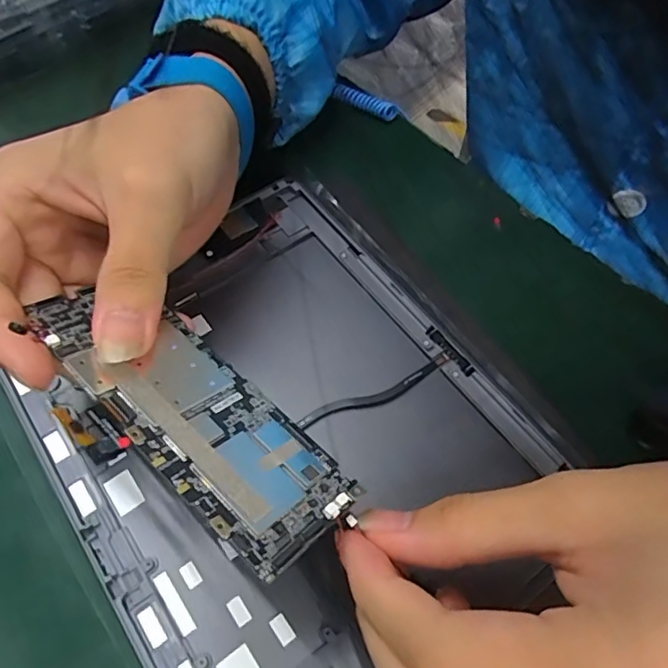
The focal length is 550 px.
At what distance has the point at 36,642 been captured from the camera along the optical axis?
0.692ft

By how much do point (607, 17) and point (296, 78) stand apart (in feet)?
0.54

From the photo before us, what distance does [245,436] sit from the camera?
0.578 ft

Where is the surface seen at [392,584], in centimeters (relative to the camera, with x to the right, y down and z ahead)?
(1.6, 6.7, 14.9)

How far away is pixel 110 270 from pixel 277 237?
0.11 metres

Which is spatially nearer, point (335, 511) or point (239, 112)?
point (335, 511)

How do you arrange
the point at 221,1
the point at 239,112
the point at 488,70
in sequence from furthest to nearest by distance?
the point at 488,70 → the point at 221,1 → the point at 239,112

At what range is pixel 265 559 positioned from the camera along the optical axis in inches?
5.90

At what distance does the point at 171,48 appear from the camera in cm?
25.4

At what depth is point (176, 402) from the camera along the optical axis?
17.6 cm

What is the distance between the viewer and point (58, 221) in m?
0.20

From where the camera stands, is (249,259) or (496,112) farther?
(496,112)

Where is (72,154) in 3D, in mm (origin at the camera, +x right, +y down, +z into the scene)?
(-94, -64, 199)

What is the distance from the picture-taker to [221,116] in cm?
22.5

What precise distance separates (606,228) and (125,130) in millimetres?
271

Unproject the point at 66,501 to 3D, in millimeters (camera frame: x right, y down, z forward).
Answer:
(-102, 64, 211)

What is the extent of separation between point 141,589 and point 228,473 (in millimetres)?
73

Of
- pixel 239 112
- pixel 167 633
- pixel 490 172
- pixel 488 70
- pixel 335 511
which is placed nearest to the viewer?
pixel 335 511

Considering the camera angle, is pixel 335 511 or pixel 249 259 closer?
pixel 335 511

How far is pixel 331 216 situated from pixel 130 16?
0.24 metres

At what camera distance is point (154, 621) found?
0.20m

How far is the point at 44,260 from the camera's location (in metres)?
0.20
